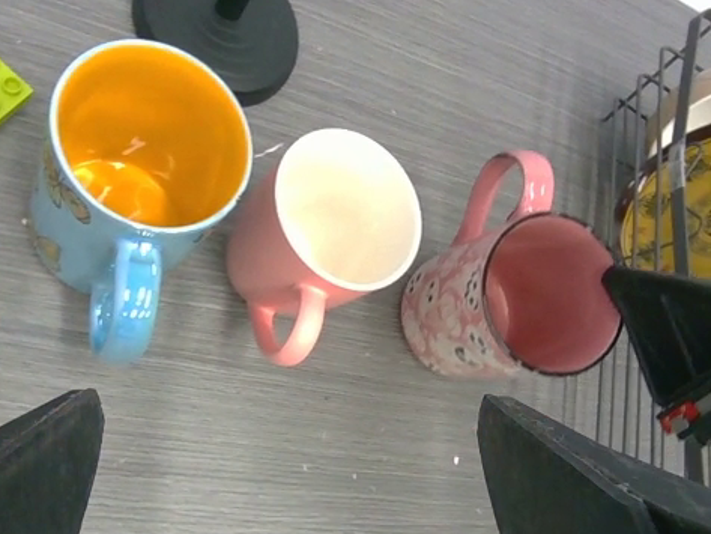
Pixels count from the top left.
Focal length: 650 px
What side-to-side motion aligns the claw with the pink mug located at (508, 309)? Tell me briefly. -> Roughly 5.4 inches to the right.
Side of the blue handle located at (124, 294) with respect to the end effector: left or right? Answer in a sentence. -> Pretty sure it's left.
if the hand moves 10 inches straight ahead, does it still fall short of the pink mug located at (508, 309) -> No.
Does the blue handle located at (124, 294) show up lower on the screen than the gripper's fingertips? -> No.
